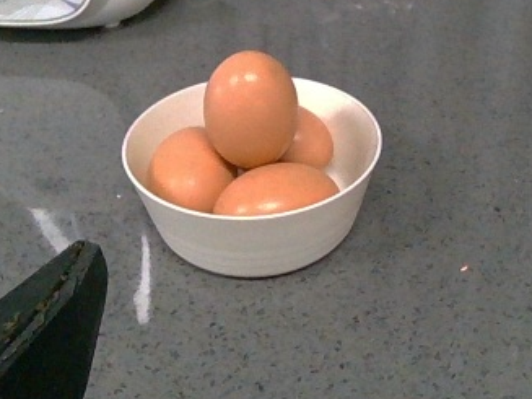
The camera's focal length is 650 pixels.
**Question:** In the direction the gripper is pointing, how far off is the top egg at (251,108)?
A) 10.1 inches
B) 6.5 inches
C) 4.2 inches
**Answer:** B) 6.5 inches

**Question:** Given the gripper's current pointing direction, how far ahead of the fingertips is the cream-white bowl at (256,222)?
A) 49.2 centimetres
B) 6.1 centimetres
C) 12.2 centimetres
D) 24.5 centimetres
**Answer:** C) 12.2 centimetres

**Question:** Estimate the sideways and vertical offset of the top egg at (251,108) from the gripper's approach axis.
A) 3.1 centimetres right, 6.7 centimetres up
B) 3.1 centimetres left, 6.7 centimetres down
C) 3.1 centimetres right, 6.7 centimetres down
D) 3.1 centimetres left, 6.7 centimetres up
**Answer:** B) 3.1 centimetres left, 6.7 centimetres down

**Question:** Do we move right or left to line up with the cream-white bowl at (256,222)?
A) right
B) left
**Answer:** B) left

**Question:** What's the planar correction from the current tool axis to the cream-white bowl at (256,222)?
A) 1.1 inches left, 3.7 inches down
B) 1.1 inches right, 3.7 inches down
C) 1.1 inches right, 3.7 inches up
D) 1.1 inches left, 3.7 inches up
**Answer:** A) 1.1 inches left, 3.7 inches down

